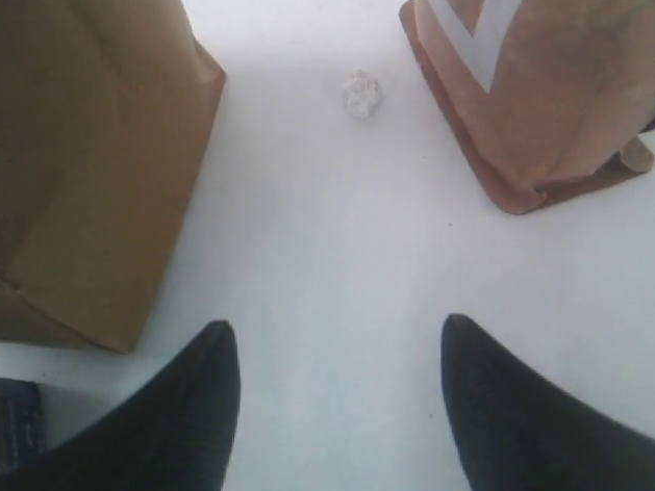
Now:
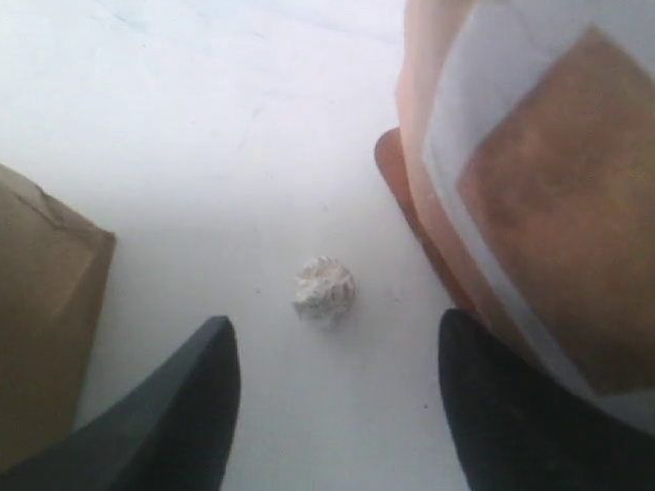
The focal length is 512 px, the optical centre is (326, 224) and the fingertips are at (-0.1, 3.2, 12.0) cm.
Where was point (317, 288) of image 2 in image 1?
[357, 80]
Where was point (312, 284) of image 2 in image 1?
[354, 79]
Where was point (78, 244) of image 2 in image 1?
[206, 67]
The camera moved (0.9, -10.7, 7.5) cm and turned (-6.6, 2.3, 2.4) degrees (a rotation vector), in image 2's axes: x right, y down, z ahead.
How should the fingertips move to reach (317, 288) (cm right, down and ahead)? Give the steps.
Match in image 1: (357, 80)
Lens distortion: small
Corrected for the turn = (357, 80) rotated by (6.6, -2.3, -2.4) degrees = (330, 13)
Shift in y = 13 - 288 = -275 px
Pixels from centre = 13 - 224 = -211 px
Depth = (focal length * move down - pixels from centre * move ahead) / shift = (512 * (-10.7) - (-211) * 7.5) / (-275) = (-5478.4 - (-1582.5)) / (-275) = -3895.9 / (-275) = 14.2 cm
Right of the camera = (x - centre x) * depth / focal length = (317 - 326) * 14.2 / 512 = -0.2 cm
Down from the camera = (y - centre y) * depth / focal length = (288 - 224) * 14.2 / 512 = 1.8 cm
Offset = (right, down, depth) - fingertips = (-0.2, 1.8, 14.2) - (-0.1, 3.2, 12.0) = (-0.1, -1.4, 2.2) cm
Between the fingers? no
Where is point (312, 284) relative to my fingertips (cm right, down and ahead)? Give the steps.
Match in image 1: (354, 79)
Lens distortion: small
Corrected for the turn = (354, 79) rotated by (6.6, -2.3, -2.4) degrees = (327, 12)
Shift in y = 12 - 284 = -272 px
Pixels from centre = 12 - 224 = -212 px
Depth = (focal length * move down - pixels from centre * move ahead) / shift = (512 * (-10.7) - (-212) * 7.5) / (-272) = (-5478.4 - (-1590)) / (-272) = -3888.4 / (-272) = 14.3 cm
Right of the camera = (x - centre x) * depth / focal length = (312 - 326) * 14.3 / 512 = -0.4 cm
Down from the camera = (y - centre y) * depth / focal length = (284 - 224) * 14.3 / 512 = 1.7 cm
Offset = (right, down, depth) - fingertips = (-0.4, 1.7, 14.3) - (-0.1, 3.2, 12.0) = (-0.3, -1.5, 2.3) cm
Between the fingers? no
